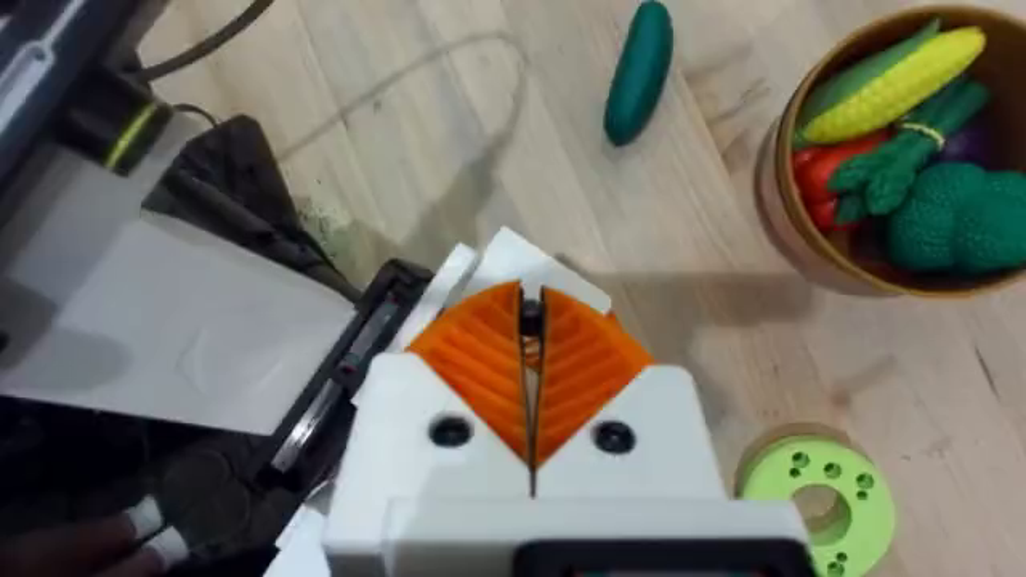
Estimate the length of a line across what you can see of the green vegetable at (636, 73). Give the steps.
Actual span ≈ 3.2 cm
Opposite edges: (616, 67), (665, 82)
Span in the image = √((665 − 616)² + (82 − 67)²) = 51 px
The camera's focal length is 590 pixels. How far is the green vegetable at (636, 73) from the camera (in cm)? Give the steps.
Distance = focal length × actual span / span in the image = 590 × 3.2 / 51 = 37.0 cm
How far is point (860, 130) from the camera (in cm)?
30.2
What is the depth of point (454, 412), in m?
0.121
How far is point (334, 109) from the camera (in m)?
0.426
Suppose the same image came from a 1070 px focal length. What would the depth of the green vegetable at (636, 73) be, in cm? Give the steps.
Distance = focal length × actual span / span in the image = 1070 × 3.2 / 51 = 67.1 cm
